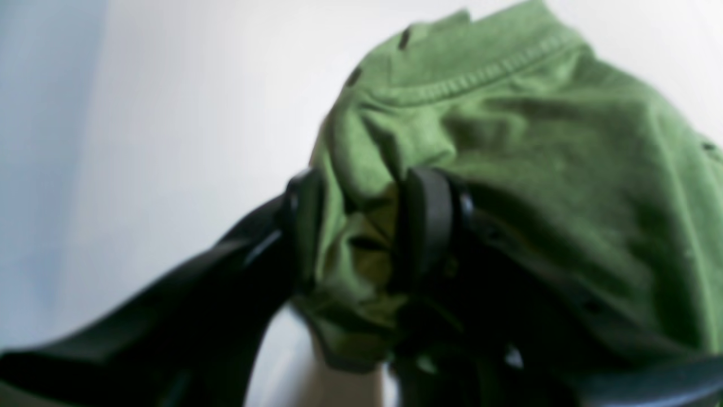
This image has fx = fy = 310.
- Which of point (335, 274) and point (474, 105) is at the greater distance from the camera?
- Point (474, 105) is deeper.
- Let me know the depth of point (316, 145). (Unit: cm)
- 13.5 cm, roughly.
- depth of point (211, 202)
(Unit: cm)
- Roughly 12.2 cm.
